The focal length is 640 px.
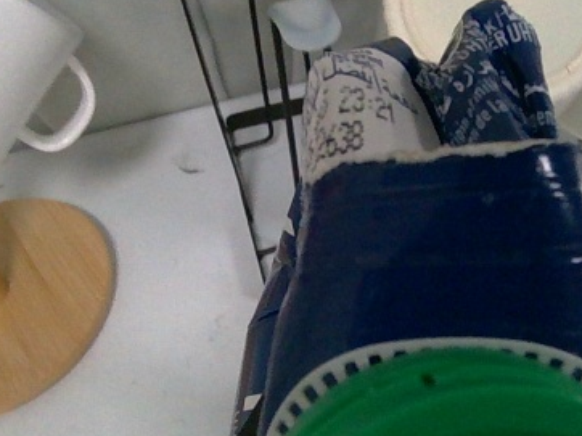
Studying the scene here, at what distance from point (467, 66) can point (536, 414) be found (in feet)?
0.112

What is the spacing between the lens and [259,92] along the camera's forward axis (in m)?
0.414

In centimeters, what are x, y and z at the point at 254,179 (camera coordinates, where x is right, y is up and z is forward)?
(-2.1, 2.2, 37.2)

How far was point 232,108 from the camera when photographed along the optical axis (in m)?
0.412

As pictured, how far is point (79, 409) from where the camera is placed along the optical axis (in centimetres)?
30.8

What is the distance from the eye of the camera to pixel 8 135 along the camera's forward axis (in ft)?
0.855

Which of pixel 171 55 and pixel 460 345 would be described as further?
pixel 171 55

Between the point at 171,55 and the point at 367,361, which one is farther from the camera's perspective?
the point at 171,55

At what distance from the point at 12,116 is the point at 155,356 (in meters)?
0.133

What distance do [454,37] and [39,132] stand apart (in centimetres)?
25.4

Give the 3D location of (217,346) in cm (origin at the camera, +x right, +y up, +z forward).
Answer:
(-3.6, -6.3, 31.8)

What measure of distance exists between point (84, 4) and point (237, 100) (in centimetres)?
12.5

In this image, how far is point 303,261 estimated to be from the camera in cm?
5.6

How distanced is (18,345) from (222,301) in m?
0.100

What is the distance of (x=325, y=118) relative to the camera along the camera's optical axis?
0.061 meters

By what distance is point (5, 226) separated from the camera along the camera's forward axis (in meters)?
0.361

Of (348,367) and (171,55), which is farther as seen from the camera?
(171,55)

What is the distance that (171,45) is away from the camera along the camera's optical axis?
14.06 inches

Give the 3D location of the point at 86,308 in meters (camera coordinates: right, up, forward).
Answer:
(-0.102, -0.045, 0.326)

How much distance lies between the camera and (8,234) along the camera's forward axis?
35.7cm

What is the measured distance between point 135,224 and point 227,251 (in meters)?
0.059
